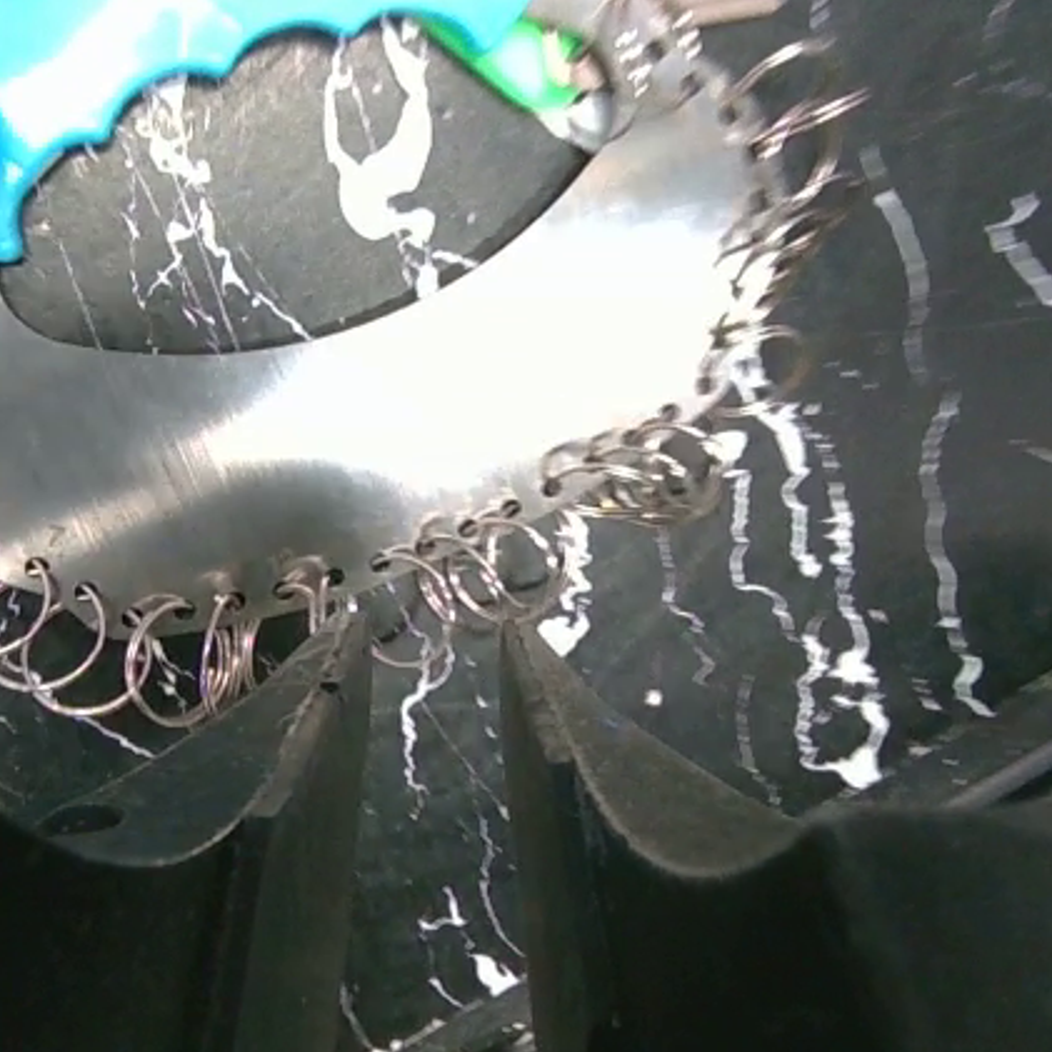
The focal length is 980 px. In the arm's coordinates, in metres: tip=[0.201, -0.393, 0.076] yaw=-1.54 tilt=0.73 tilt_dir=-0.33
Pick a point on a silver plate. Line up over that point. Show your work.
Silver plate: pixel (148, 473)
Spot straight below the gripper: (358, 570)
Offset right in the picture ≈ -0.039 m
Offset up in the picture ≈ 0.021 m
Picture right, in the arm's axes = (cos(yaw), sin(yaw)) = (cos(-1.54), sin(-1.54)) = (0.031, -1.000)
Picture up, in the arm's axes = (-sin(yaw), cos(yaw)) = (1.000, 0.031)
Move = offset right * picture right + offset up * picture up = -0.039 * (0.031, -1.000) + 0.021 * (1.000, 0.031) = (0.020, 0.040) m
Goal = tip + move = (0.201, -0.393) + (0.020, 0.040) = (0.221, -0.353) m
Length of the move = sqrt(0.020^2 + 0.040^2) = 0.045 m
Lined up before the move (within 0.02 m)? 0.045 >= 0.02, so no
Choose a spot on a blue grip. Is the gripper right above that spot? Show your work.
Blue grip: pixel (121, 6)
Spot straight below the gripper: (358, 570)
Offset right in the picture ≈ -0.040 m
Offset up in the picture ≈ 0.098 m
Picture right, in the arm's axes = (cos(yaw), sin(yaw)) = (cos(-1.54), sin(-1.54)) = (0.031, -1.000)
Picture up, in the arm's axes = (-sin(yaw), cos(yaw)) = (1.000, 0.031)
Move = offset right * picture right + offset up * picture up = -0.040 * (0.031, -1.000) + 0.098 * (1.000, 0.031) = (0.097, 0.043) m
Goal = tip + move = (0.201, -0.393) + (0.097, 0.043) = (0.298, -0.350) m
Length of the move = sqrt(0.097^2 + 0.043^2) = 0.106 m
Lined up (within 0.02 m)? 0.106 >= 0.02, so no
